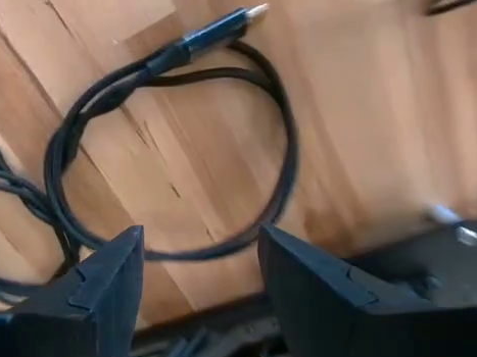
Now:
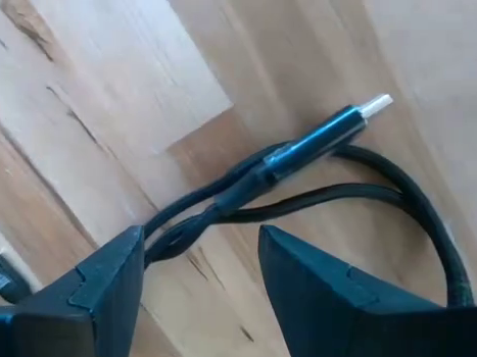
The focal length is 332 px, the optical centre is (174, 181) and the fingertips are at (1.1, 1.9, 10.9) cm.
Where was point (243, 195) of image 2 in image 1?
[167, 63]
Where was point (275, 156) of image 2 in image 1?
[191, 35]
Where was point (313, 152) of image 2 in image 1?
[215, 35]
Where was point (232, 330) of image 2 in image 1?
[165, 189]
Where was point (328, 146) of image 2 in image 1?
[224, 33]
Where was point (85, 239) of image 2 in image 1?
[51, 109]
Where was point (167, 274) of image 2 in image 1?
[111, 136]
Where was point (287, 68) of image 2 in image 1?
out of view
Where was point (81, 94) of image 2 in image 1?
out of view
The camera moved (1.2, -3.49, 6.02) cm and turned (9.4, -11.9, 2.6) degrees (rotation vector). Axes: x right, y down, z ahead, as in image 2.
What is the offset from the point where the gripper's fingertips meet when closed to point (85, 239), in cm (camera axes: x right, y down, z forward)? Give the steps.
In image 1: (51, 109)
Lens distortion: small
With the camera's turn undone = (51, 109) rotated by (-9.4, 11.9, -2.6) degrees = (125, 171)
Parallax in y = 171 - 239 = -68 px
Pixels from centre = 171 - 181 = -10 px
Depth = (focal length * move down - pixels from centre * move ahead) / parallax = (332 * (-3.49) - (-10) * 6.02) / (-68) = (-1158.68 - (-60.2)) / (-68) = -1098.48 / (-68) = 16.2 cm
Right of the camera = (x - centre x) * depth / focal length = (85 - 174) * 16.2 / 332 = -4.3 cm
Down from the camera = (y - centre y) * depth / focal length = (239 - 181) * 16.2 / 332 = 2.8 cm
From the fingertips = (right, down, depth) - fingertips = (-4.3, 2.8, 16.2) - (1.1, 1.9, 10.9) = (-5.4, 0.9, 5.3) cm
Would the fingertips close on that exact spot? no
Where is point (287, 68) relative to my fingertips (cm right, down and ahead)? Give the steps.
In image 1: out of view, so can't triangulate
Depth ~ 12.2 cm
Right of the camera = (x - centre x) * depth / focal length = (287 - 174) * 12.2 / 332 = 4.2 cm
Down from the camera = (y - centre y) * depth / focal length = (68 - 181) * 12.2 / 332 = -4.2 cm
From the fingertips = (right, down, depth) - fingertips = (4.2, -4.2, 12.2) - (1.1, 1.9, 10.9) = (3.1, -6.1, 1.3) cm
Would the fingertips close on that exact spot? no
